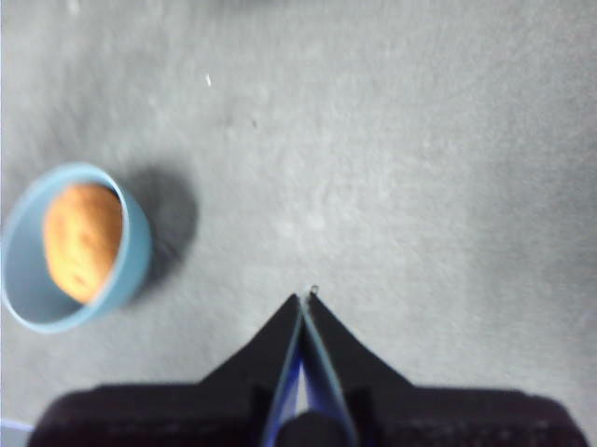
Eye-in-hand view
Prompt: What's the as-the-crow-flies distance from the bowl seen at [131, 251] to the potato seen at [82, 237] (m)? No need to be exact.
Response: 0.04 m.

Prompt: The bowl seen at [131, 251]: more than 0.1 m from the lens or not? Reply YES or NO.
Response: YES.

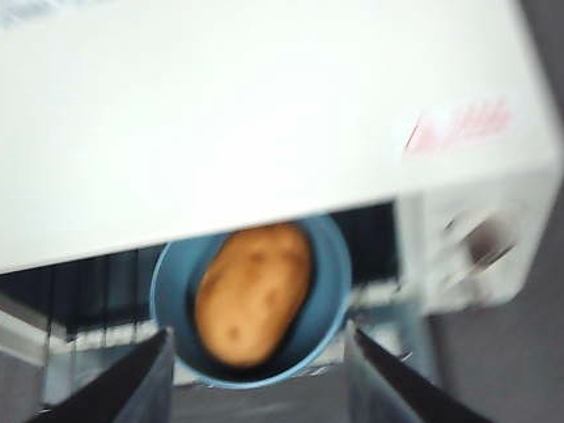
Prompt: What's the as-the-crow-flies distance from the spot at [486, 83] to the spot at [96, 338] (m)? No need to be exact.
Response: 0.33 m.

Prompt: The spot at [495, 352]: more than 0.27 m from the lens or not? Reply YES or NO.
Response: YES.

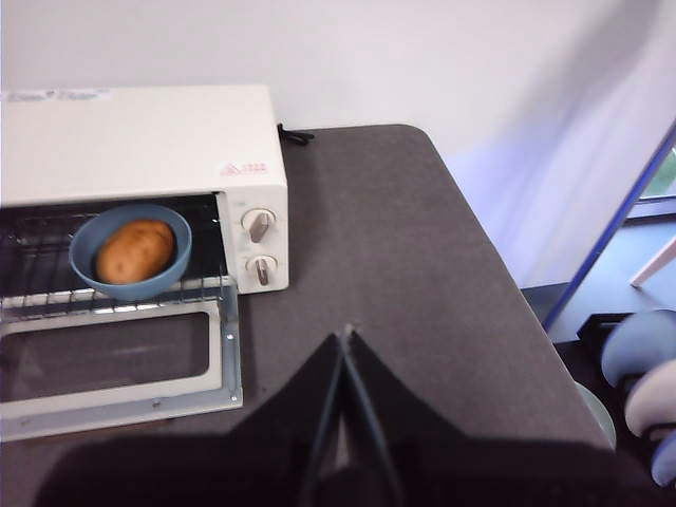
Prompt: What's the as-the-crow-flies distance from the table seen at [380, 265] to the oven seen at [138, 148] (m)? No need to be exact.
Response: 0.35 m.

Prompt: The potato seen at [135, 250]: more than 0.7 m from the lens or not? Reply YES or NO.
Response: NO.

